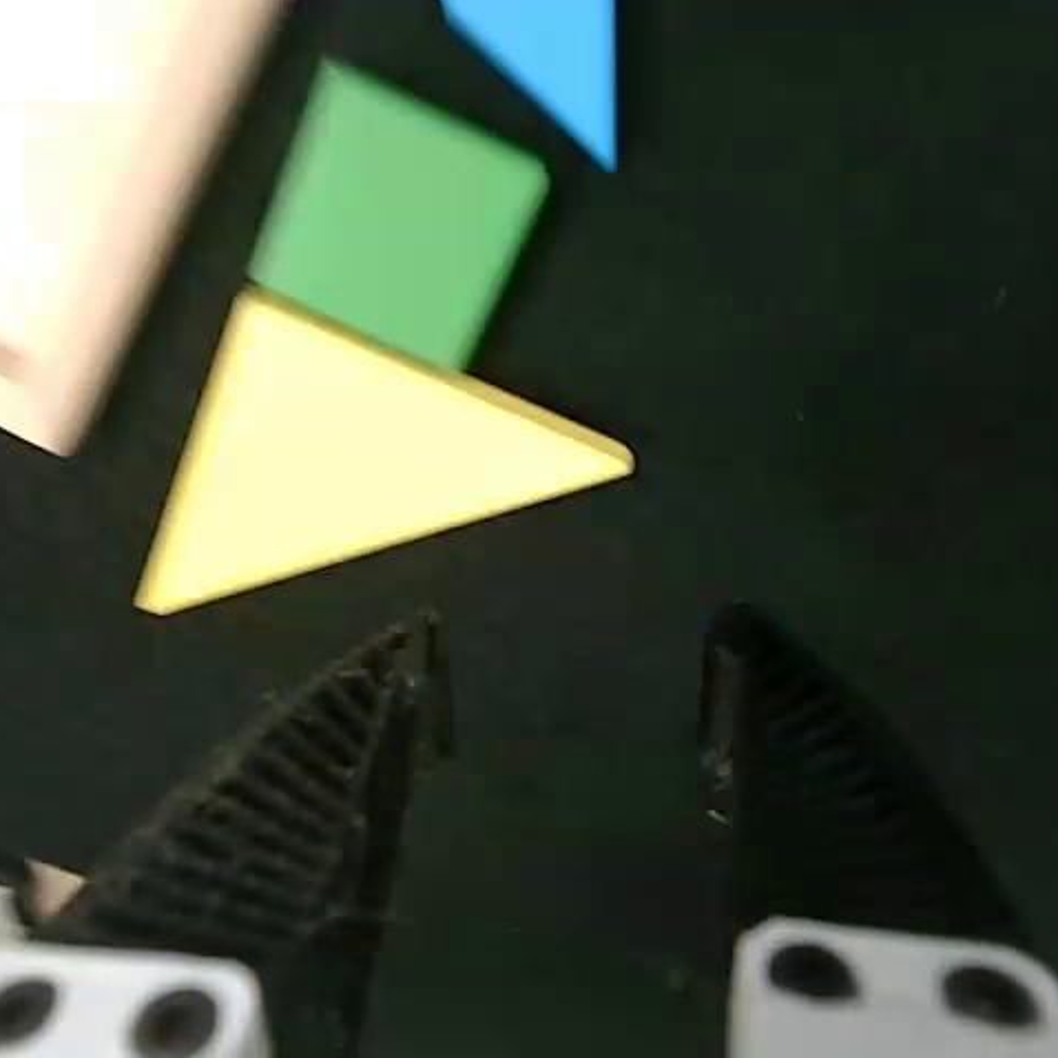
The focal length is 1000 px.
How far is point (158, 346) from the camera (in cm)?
16.9
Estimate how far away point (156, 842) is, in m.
0.090
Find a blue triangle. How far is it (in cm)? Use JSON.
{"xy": [541, 49], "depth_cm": 14.0}
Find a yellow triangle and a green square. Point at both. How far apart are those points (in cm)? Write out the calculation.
Yellow triangle: at (357, 461), depth ≈ 17.5 cm
Green square: at (399, 204), depth ≈ 14.9 cm
Gap in the image plane ≈ 3.8 cm
Depth gap = 17.5 - 14.9 = 2.6 cm
Straight-line distance = sqrt(gap in the image plane^2 + depth gap^2) = sqrt(3.8^2 + 2.6^2) = 4.6 cm
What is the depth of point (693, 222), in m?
0.156
